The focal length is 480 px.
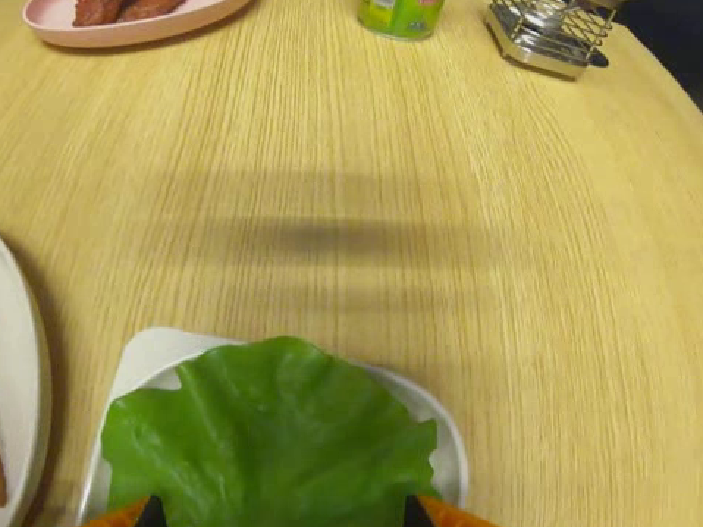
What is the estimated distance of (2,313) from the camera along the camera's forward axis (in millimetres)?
167

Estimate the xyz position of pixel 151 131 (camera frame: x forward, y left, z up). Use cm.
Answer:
(25.3, 11.2, 9.1)

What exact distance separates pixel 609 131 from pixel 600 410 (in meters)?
0.24

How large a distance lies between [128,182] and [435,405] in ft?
0.64

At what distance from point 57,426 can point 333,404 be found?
0.12 meters

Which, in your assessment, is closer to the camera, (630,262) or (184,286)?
(184,286)

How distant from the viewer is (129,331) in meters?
0.19

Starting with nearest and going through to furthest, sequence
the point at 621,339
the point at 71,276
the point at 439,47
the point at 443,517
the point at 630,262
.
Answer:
the point at 443,517 → the point at 71,276 → the point at 621,339 → the point at 630,262 → the point at 439,47

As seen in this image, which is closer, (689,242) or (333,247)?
(333,247)

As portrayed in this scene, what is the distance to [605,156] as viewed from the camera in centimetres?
30.1

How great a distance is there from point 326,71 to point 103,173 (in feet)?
0.54

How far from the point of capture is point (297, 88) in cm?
28.8

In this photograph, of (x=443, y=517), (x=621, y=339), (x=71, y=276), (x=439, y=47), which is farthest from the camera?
(x=439, y=47)

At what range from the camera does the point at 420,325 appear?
21.0 cm

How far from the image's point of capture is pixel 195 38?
312 millimetres

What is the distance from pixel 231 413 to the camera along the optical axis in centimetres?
14.9

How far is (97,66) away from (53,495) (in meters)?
0.31

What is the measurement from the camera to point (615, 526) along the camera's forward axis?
16.9 cm

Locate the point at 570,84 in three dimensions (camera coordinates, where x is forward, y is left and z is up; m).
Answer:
(0.346, -0.184, 0.174)

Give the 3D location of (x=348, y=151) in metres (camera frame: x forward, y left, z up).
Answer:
(0.261, 0.000, 0.071)

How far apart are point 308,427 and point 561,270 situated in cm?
16.5

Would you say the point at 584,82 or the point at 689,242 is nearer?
the point at 689,242

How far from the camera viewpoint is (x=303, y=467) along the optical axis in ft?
0.47
